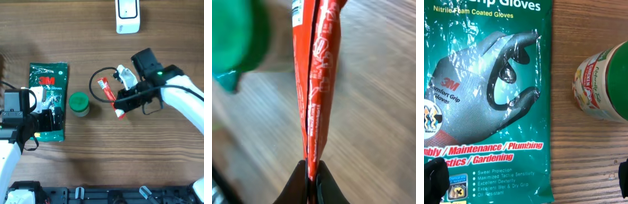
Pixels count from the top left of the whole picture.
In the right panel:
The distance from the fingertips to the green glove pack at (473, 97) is 3.5 inches.
